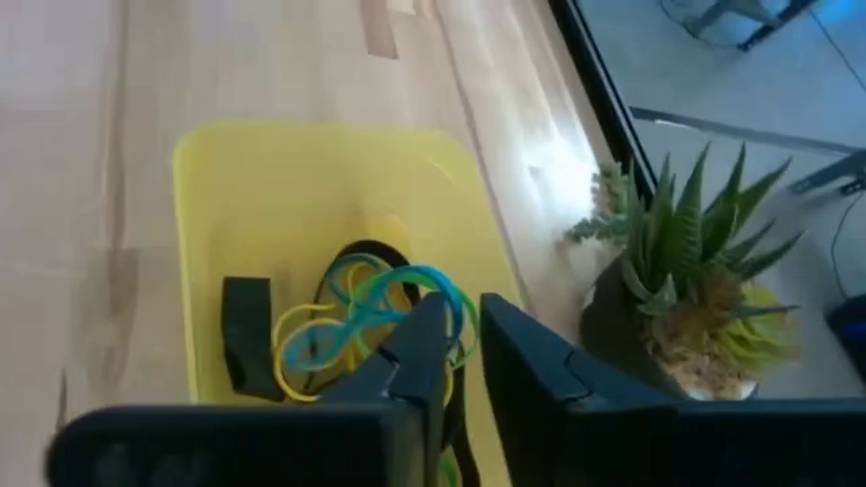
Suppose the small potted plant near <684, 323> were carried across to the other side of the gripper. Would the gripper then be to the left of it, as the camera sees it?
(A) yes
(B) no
B
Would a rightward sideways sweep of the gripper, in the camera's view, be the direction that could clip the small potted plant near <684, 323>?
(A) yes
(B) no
A
